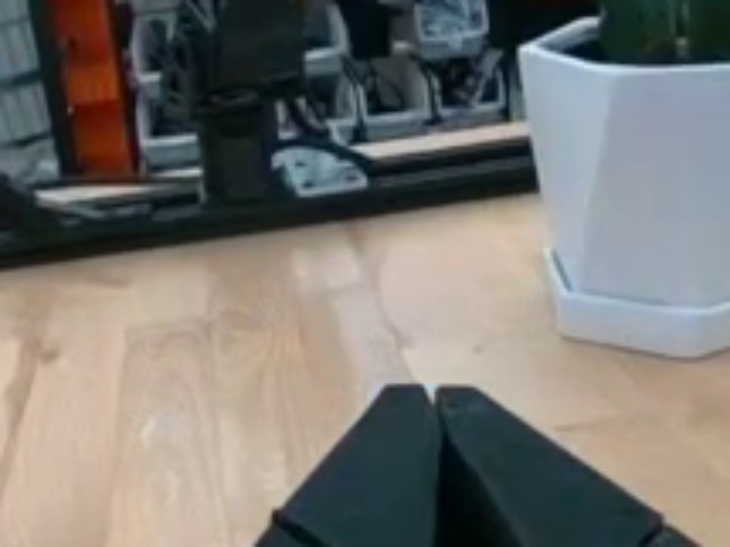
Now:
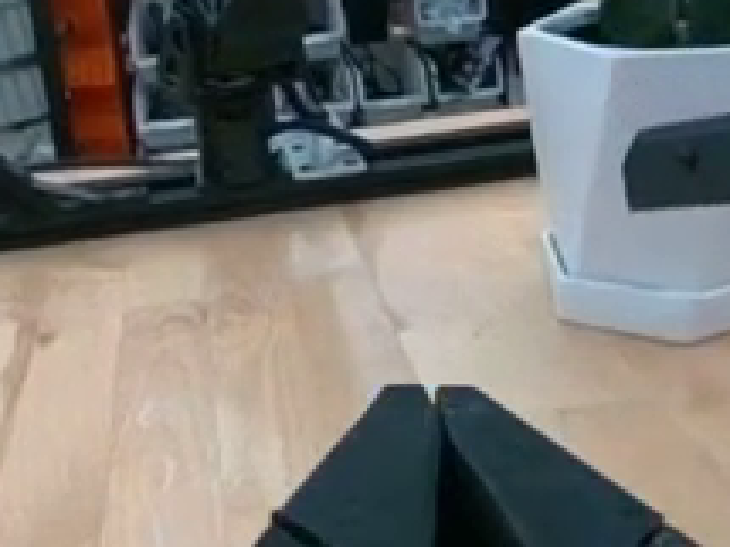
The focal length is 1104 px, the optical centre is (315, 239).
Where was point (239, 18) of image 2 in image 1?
[239, 34]
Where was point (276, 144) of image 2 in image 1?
[279, 160]
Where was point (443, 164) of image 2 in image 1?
[444, 180]
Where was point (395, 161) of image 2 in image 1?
[397, 177]
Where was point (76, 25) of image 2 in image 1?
[78, 41]
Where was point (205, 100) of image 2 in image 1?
[208, 116]
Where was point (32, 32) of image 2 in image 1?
[35, 48]
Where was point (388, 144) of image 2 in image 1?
[390, 161]
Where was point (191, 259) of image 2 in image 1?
[195, 276]
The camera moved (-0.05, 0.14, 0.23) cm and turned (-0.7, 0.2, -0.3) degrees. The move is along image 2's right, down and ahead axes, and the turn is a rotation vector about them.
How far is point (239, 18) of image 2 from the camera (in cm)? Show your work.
Match in image 1: (239, 34)
Lens distortion: small
Without the rotation = (239, 34) rotated by (0.7, -0.2, 0.3) degrees = (236, 20)
Parallax in x = 236 − 239 = -3 px, too small to triangulate
Estimated depth ≈ 66.7 cm
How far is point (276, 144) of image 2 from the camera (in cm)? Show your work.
Match in image 1: (279, 160)
Lens distortion: small
Without the rotation = (279, 160) rotated by (0.7, -0.2, 0.3) degrees = (276, 146)
Parallax in y = 146 − 144 = 2 px, too small to triangulate
Estimated depth ≈ 78.4 cm
